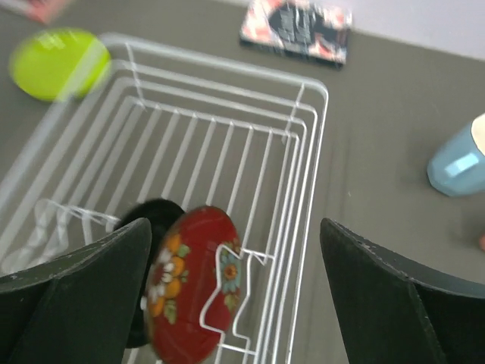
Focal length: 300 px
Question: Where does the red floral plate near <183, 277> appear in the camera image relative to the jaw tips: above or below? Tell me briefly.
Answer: In the camera image, the red floral plate near <183, 277> is below the jaw tips.

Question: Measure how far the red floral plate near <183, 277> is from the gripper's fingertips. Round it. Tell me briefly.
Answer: The distance separating the red floral plate near <183, 277> from the fingertips is 16 centimetres.

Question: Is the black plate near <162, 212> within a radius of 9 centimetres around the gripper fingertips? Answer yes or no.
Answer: no

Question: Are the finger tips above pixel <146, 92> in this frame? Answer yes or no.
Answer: No.

